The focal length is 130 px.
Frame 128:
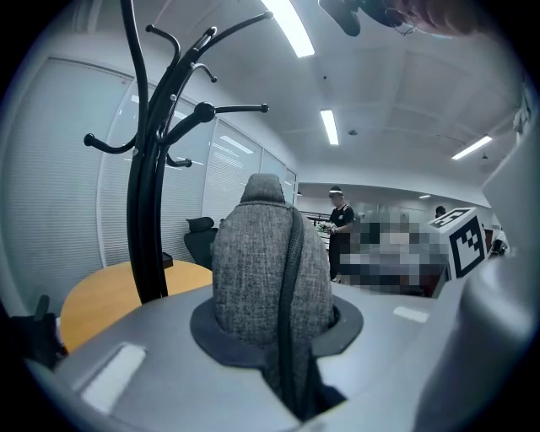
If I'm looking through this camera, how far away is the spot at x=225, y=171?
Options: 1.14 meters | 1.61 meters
1.61 meters
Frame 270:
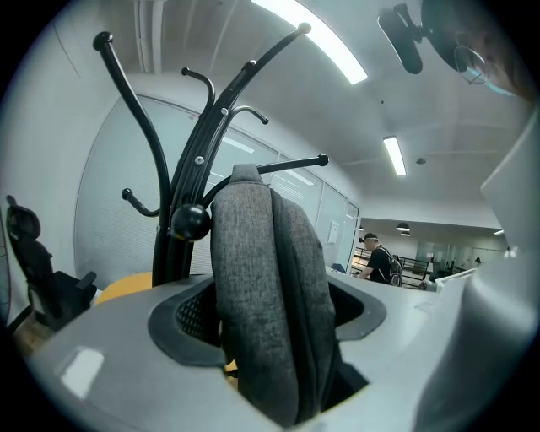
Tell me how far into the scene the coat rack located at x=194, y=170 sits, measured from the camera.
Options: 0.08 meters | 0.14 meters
0.14 meters
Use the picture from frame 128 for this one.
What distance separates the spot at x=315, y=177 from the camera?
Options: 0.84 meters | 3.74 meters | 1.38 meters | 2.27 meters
3.74 meters
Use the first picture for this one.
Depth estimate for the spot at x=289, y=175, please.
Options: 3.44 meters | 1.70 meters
3.44 meters
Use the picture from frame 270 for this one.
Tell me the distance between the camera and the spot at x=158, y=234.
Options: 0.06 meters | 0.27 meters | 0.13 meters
0.13 meters
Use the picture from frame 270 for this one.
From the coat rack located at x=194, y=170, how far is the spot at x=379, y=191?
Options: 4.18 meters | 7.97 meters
4.18 meters
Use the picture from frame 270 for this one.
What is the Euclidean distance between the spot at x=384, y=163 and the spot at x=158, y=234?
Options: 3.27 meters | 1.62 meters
3.27 meters
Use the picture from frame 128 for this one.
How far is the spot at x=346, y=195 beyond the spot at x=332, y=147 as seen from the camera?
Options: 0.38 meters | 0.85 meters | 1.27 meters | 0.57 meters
1.27 meters
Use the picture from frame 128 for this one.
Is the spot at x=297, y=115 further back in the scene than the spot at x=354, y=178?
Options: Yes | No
No
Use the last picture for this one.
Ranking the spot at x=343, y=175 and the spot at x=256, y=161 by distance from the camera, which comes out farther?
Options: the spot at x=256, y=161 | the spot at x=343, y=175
the spot at x=343, y=175
